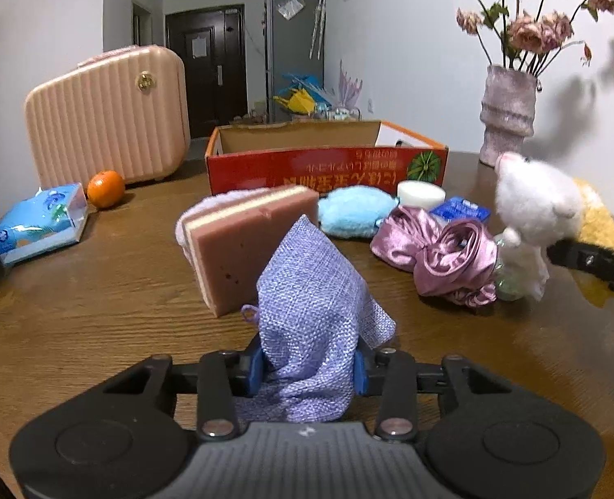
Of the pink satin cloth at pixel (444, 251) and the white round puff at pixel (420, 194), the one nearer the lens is the pink satin cloth.
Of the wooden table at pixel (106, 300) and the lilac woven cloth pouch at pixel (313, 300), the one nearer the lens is the lilac woven cloth pouch.
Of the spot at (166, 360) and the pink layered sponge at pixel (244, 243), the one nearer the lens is the spot at (166, 360).
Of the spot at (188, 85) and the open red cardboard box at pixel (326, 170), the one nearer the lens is the open red cardboard box at pixel (326, 170).
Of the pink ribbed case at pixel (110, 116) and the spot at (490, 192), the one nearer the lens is the pink ribbed case at pixel (110, 116).
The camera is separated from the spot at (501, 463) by 0.04 m.
